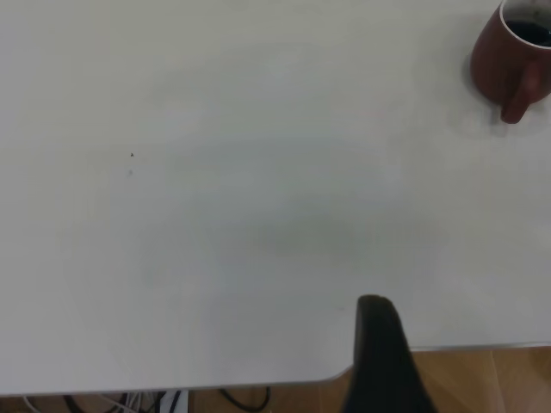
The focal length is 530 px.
Tell me how far into the scene the spot at pixel (503, 166) sits, measured from the camera.
Options: 53.8 centimeters | 83.1 centimeters
53.8 centimeters
Tell me how far it is between the spot at pixel (33, 114) and the spot at pixel (89, 194).
Options: 12.2 centimeters | 7.5 centimeters | 4.6 centimeters | 19.9 centimeters
12.2 centimeters
Based on this photo, what's the distance between the spot at pixel (503, 166) and the spot at pixel (90, 104)?
Options: 44.0 centimeters | 67.6 centimeters | 28.7 centimeters | 18.7 centimeters
44.0 centimeters
Let me know the depth of the spot at pixel (291, 52).
Options: 60.7 centimeters | 144.2 centimeters | 93.6 centimeters | 39.4 centimeters
60.7 centimeters
Distance of the spot at pixel (95, 131) from camera < 40 centimeters?
Options: Yes | No
No
please estimate depth for the spot at pixel (90, 104)
Options: 123.2 centimeters | 58.0 centimeters
58.0 centimeters
Q: distance between the spot at pixel (20, 63) and the spot at pixel (95, 131)?
Options: 141.9 centimeters | 13.6 centimeters | 64.9 centimeters | 29.7 centimeters
13.6 centimeters
